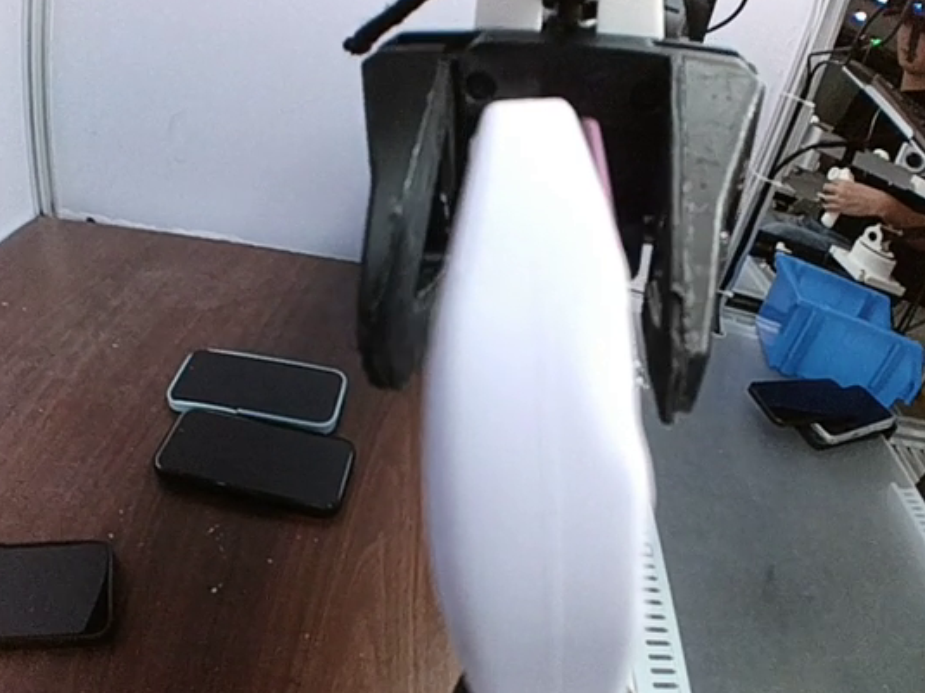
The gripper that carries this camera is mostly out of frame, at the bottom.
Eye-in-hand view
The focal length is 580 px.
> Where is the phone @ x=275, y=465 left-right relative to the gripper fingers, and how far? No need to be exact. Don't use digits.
eight inches left
